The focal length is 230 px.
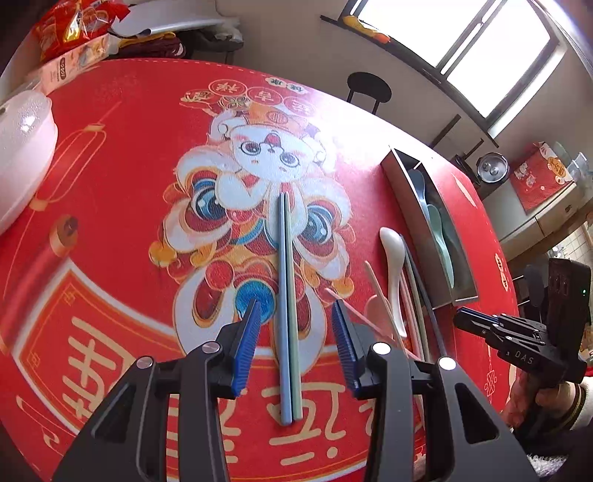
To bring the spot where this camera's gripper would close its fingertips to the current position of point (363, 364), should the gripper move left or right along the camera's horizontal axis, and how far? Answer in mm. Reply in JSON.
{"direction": "right", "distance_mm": 25}

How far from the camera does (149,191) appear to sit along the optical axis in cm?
19.4

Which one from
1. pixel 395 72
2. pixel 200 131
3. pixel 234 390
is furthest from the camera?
pixel 395 72

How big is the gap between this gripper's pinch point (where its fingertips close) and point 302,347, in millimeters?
72

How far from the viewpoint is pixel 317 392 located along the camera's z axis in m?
0.164

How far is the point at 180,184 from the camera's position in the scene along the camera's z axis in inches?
8.30

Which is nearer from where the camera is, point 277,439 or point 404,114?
point 277,439

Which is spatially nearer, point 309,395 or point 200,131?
point 309,395

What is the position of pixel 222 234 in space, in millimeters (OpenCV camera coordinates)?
(-66, -11, 204)

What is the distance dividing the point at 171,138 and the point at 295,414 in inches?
12.82

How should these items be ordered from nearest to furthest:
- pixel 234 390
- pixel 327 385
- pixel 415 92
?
pixel 234 390 → pixel 327 385 → pixel 415 92

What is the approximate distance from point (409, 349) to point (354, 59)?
4.162 feet

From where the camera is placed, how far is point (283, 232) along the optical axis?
223mm

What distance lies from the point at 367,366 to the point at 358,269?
0.579 feet

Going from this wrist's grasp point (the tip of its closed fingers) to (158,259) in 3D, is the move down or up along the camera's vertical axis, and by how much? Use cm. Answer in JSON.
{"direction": "up", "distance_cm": 2.4}

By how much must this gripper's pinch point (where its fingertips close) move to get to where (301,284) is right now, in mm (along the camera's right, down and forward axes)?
(7, 1, 79)

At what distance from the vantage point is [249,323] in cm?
9.9

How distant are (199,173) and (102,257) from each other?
0.135m

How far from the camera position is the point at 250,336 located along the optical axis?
9.4 centimetres

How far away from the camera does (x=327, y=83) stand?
3.261ft

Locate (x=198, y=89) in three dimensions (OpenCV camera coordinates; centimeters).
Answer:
(-17.1, -27.8, 30.8)

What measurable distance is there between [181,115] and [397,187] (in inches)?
13.84

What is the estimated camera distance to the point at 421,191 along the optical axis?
358mm

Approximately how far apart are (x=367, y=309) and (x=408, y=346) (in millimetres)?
72

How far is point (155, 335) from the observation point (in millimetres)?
142

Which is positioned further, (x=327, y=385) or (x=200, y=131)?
(x=200, y=131)

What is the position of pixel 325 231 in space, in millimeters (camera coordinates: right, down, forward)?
(35, -16, 250)
